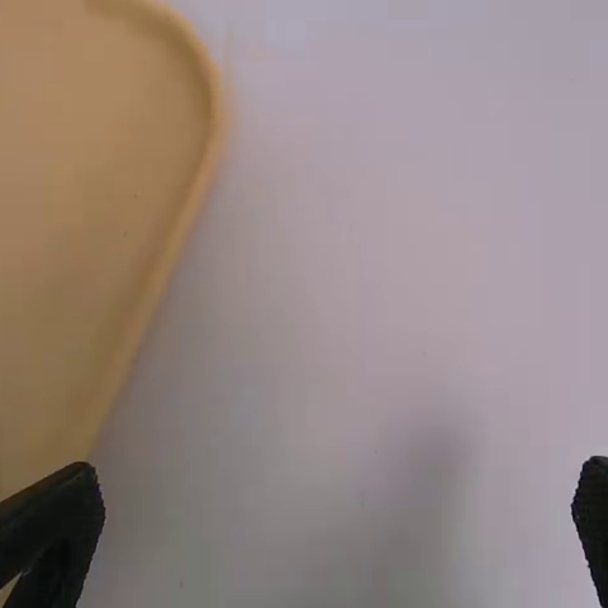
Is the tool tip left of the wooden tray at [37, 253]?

no

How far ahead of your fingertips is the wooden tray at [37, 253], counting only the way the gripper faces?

~38 mm

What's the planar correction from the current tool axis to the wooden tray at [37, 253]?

left 70 mm / up 34 mm

